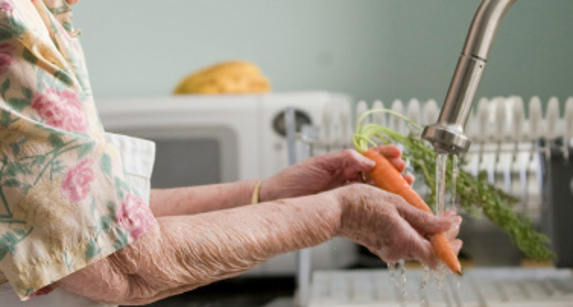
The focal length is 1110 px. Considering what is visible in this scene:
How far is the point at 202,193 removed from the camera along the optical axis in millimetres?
1365

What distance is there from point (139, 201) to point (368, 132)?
0.53 metres

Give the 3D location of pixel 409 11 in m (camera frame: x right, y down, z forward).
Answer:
(0.30, -0.34, 2.65)

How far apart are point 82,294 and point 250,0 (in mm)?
1791

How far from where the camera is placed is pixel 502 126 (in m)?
1.83

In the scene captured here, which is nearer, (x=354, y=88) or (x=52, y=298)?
(x=52, y=298)

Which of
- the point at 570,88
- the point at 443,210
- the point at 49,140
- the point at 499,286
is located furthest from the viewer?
the point at 570,88

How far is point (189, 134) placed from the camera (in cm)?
209

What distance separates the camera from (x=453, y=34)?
104 inches

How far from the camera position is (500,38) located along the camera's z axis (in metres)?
2.57

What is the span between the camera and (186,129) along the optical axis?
2.09 m

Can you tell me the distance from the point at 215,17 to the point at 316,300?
1183mm

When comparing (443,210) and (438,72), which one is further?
(438,72)

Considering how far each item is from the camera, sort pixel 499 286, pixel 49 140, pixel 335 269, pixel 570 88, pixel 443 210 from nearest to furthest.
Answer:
1. pixel 49 140
2. pixel 443 210
3. pixel 499 286
4. pixel 335 269
5. pixel 570 88

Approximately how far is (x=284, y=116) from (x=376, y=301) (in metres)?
0.49

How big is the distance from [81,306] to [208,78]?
4.14 feet

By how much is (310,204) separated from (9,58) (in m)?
0.32

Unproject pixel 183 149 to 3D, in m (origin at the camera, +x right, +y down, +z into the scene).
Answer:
(-0.19, -0.01, 2.10)

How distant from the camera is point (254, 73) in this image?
2311 mm

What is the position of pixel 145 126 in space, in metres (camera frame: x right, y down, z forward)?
(-0.27, -0.05, 2.09)

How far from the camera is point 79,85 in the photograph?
0.99m

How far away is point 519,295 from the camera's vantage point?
5.63ft

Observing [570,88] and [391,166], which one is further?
[570,88]
